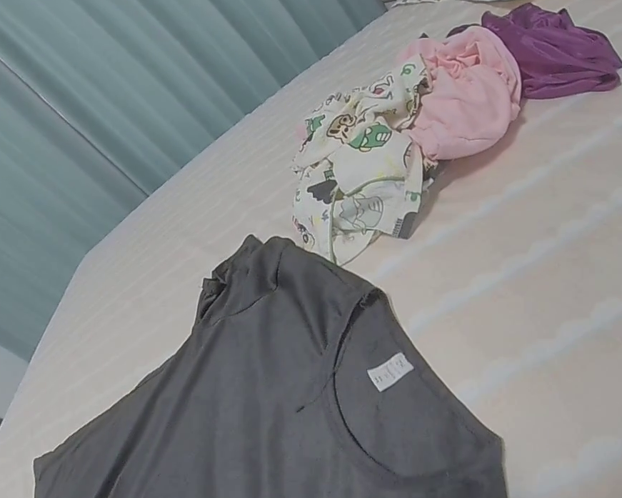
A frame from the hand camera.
For my depth test, please say which of pixel (261,457) and pixel (453,414) is the farther object. Answer in JSON. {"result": "pixel (261,457)"}
What's the z-distance of pixel (228,456) from the camera in mm? Answer in JSON. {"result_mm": 288}
Taking 1000 mm as the threshold, is pixel (1,364) beyond it from the camera? Answer in JSON. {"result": true}
What is the direct line distance between pixel (1,364) and pixel (428,197) in mm? Answer in JSON. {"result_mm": 2818}
